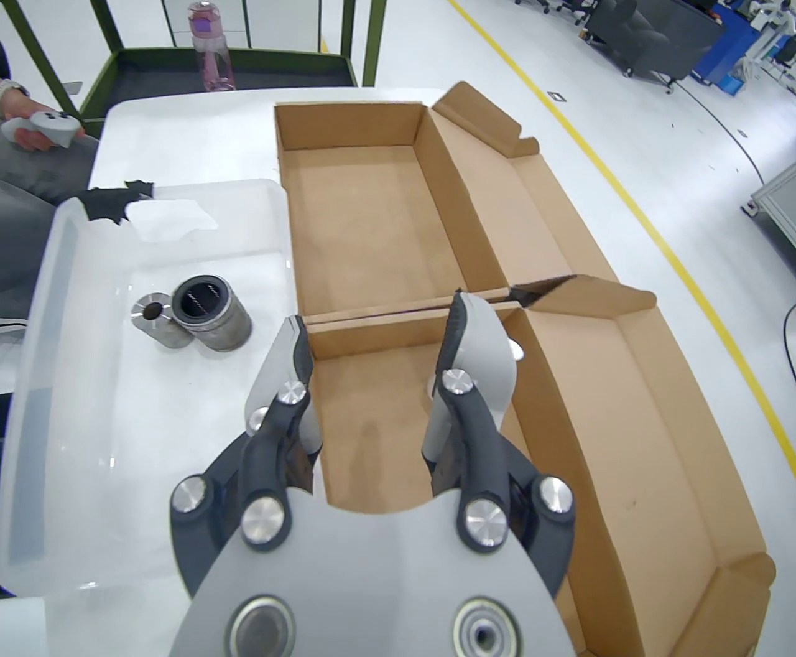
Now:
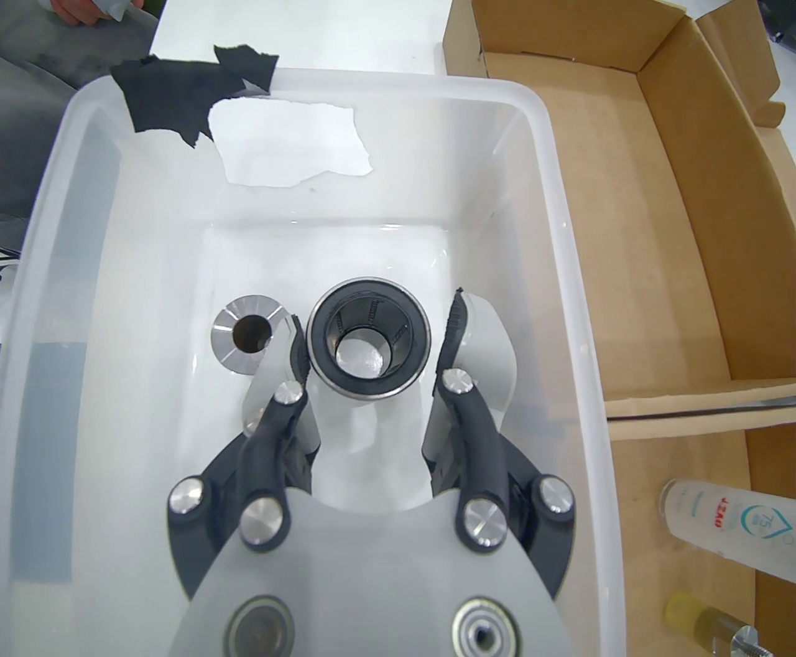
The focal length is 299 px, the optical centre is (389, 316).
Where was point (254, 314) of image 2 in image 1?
[153, 301]
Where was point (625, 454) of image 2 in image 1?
[400, 362]
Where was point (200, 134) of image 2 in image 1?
[122, 219]
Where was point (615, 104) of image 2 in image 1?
[395, 167]
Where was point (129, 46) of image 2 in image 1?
[75, 162]
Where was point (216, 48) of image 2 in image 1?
[126, 182]
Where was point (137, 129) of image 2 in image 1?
[89, 219]
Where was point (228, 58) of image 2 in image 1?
[131, 186]
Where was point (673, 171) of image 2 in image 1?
[434, 200]
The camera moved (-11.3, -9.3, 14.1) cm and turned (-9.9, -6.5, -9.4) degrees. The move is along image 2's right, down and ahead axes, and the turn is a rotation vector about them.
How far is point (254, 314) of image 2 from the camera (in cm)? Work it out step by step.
Same point in image 1: (153, 301)
Lens distortion: small
Without the rotation = (153, 301) rotated by (9.9, 6.5, 9.4) degrees = (206, 217)
Disparity in y = 217 - 314 = -97 px
Pixels from centre = 217 - 316 = -99 px
Depth = (focal length × move down - pixels from centre × move ahead) / disparity = (299 × (-9.3) - (-99) × 14.1) / (-97) = (-2780.7 - (-1395.9)) / (-97) = -1384.8 / (-97) = 14.3 cm
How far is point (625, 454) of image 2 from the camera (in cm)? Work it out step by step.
Same point in image 1: (400, 362)
Lens distortion: too large to triangulate
Depth by eye ≈ 18.7 cm
